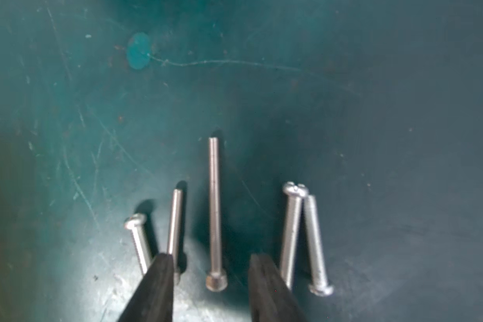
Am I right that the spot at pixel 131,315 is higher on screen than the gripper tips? No.
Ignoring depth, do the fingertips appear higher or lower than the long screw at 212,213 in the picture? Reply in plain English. In the picture, the fingertips appear lower than the long screw at 212,213.
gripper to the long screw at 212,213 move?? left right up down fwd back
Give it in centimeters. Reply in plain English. Relative to the gripper's fingertips, the long screw at 212,213 is positioned 0.3 cm to the right, 0.7 cm up and 1.9 cm forward.
